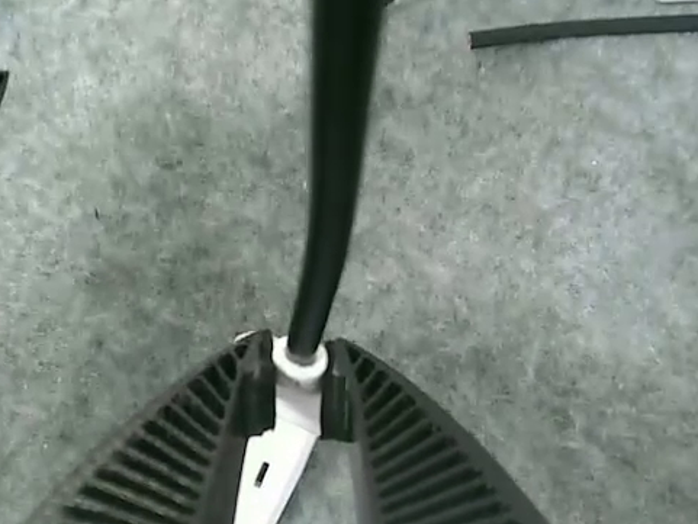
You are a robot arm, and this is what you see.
(1) When you look at this photo, can you tell me which of the two, the spot at pixel (497, 160) or the spot at pixel (392, 521), is positioned farther away from the camera that took it? Format: JSON
Solution: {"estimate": "spot at pixel (497, 160)"}
(2) which one is more distant the spot at pixel (128, 460) or the spot at pixel (54, 404)
Format: JSON
Solution: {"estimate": "spot at pixel (54, 404)"}
(3) what depth is the spot at pixel (95, 44) at
Use cm. Format: JSON
Solution: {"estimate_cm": 21.7}
(4) Estimate depth: the spot at pixel (48, 351). Use cm. Format: JSON
Solution: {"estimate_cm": 19.6}
